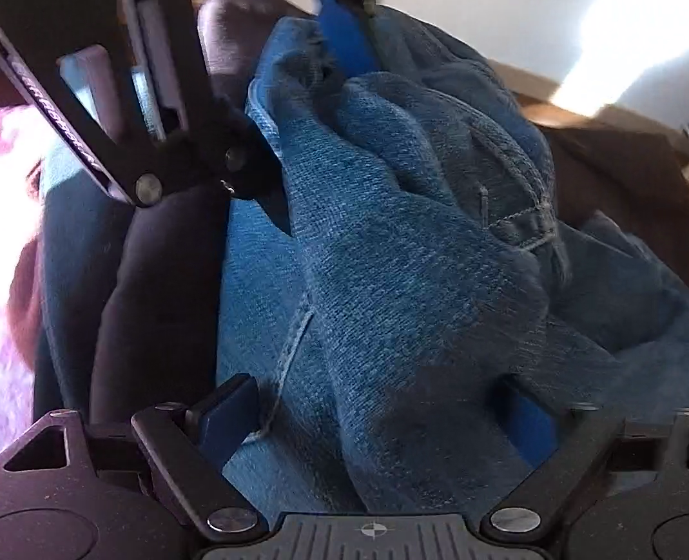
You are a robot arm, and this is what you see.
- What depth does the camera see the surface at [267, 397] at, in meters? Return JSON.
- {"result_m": 0.140}
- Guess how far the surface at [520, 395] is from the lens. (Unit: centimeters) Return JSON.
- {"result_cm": 10.2}
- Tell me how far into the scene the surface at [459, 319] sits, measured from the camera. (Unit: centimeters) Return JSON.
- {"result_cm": 10.6}
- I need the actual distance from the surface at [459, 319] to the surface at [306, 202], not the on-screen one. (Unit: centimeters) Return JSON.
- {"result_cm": 4.6}
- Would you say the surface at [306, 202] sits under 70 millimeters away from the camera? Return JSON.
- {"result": false}
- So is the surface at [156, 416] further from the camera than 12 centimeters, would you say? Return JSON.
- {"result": false}
